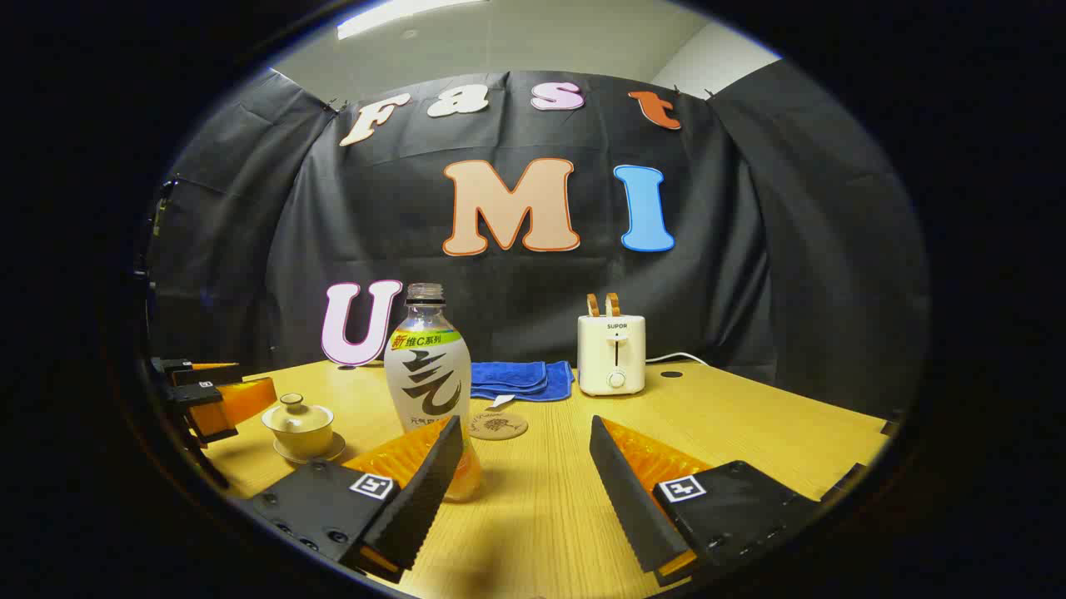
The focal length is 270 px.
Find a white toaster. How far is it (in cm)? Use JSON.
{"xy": [613, 353], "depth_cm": 46.5}
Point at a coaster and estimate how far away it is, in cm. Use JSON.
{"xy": [497, 426], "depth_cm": 35.7}
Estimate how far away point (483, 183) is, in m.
0.732
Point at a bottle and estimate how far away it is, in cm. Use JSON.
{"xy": [428, 383], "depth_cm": 15.8}
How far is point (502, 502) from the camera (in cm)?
17.7
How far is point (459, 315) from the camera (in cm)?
76.5
